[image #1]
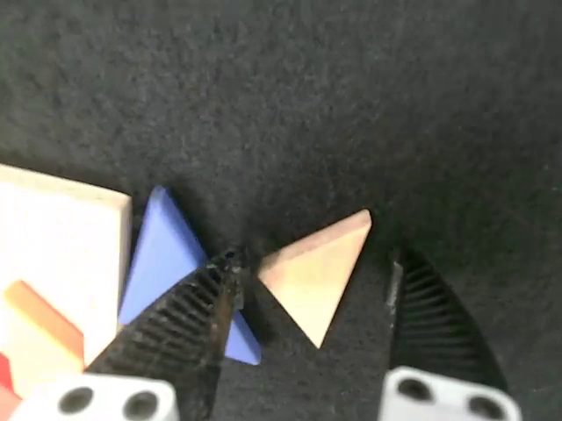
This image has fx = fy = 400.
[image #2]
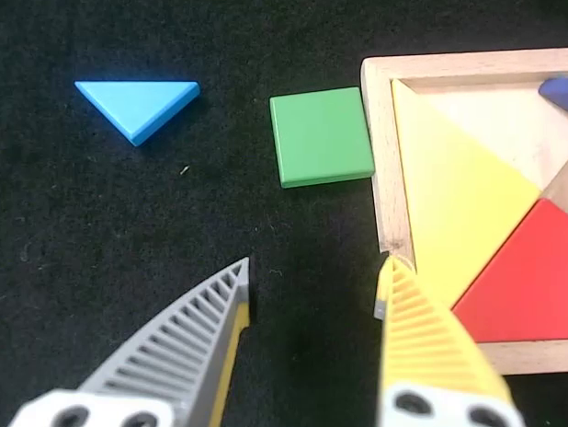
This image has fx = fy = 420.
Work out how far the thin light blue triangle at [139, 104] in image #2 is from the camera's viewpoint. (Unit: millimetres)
The depth is 158 mm.
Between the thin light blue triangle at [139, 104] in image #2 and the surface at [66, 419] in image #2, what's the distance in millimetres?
Around 118 mm.
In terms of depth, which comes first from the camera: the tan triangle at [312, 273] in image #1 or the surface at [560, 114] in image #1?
Looks like the surface at [560, 114] in image #1.
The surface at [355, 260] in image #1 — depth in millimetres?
112 mm from the camera.
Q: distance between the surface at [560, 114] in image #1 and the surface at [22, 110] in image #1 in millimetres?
About 130 mm.
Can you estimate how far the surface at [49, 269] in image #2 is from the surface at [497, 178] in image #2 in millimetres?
Around 168 mm.
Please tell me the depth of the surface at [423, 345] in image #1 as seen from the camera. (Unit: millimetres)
It's roughly 87 mm from the lens.
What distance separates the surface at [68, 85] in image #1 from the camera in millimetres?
The depth is 95 mm.
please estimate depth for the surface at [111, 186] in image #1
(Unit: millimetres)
The depth is 109 mm.
